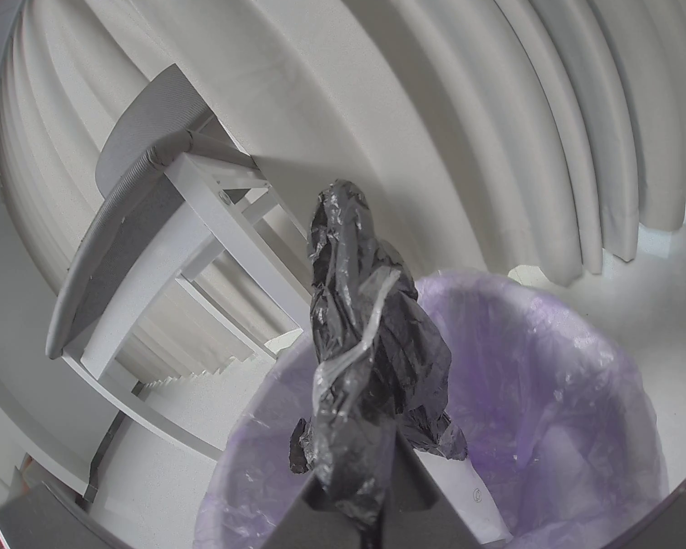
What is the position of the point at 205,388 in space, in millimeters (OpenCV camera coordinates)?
(-644, 500, 928)

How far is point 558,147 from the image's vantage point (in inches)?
7.66

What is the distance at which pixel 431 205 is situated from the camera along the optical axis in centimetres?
31.3

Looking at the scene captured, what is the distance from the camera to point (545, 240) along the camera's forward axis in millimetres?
283

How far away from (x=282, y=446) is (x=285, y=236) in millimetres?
562

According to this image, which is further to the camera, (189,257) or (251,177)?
(251,177)

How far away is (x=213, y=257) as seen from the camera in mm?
537

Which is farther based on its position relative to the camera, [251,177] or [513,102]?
[251,177]

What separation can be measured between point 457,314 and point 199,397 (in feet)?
3.785

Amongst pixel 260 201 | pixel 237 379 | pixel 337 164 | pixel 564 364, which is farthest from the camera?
pixel 237 379

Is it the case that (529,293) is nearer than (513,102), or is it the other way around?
(529,293)

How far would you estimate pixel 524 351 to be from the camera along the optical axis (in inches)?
3.91

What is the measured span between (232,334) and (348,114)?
728 millimetres

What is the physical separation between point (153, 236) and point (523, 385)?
30.4 centimetres

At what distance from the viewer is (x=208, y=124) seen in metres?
0.468

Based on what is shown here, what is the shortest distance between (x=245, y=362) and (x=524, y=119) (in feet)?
3.340

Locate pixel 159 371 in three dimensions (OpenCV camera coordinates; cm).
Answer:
(-122.0, 59.3, 125.6)

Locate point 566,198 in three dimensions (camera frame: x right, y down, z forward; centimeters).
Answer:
(28.5, -10.9, 22.1)

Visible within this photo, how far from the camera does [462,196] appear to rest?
279mm

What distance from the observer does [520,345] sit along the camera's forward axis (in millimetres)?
102

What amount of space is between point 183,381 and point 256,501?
149.4 cm

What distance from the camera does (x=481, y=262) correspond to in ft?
1.045

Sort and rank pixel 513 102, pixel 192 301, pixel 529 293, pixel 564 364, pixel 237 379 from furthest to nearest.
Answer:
pixel 237 379 → pixel 192 301 → pixel 513 102 → pixel 529 293 → pixel 564 364
